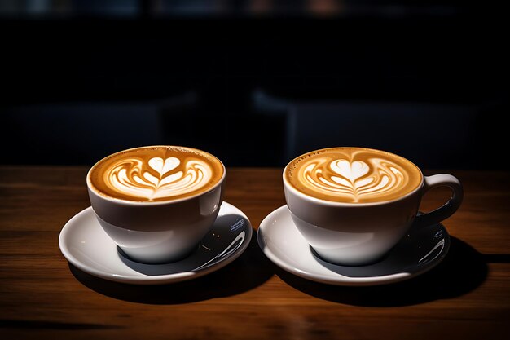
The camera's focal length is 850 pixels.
<question>What depth does the camera see the white saucer located at x=129, y=271 at?
Options: 33.1 centimetres | 64.6 centimetres</question>
<answer>64.6 centimetres</answer>
<question>What depth does the camera see the white ceramic cup located at x=364, y=220 at?
Options: 100.4 centimetres | 161.7 centimetres | 260.3 centimetres | 62.4 centimetres</question>
<answer>62.4 centimetres</answer>
<question>What depth does the camera see the spot at pixel x=222, y=227 at?
Options: 72.0 centimetres | 49.1 centimetres</question>
<answer>72.0 centimetres</answer>
<question>What depth does the camera see the cup rim located at x=151, y=202 at?
Options: 62.2 centimetres | 32.9 centimetres</question>
<answer>62.2 centimetres</answer>
<question>What depth does the camera see the spot at pixel x=311, y=222 at?
Options: 63.9 centimetres | 27.0 centimetres | 98.2 centimetres | 41.6 centimetres</question>
<answer>63.9 centimetres</answer>
<question>What depth does the camera see the spot at pixel x=31, y=196 at?
Options: 82.2 centimetres | 38.2 centimetres</question>
<answer>82.2 centimetres</answer>
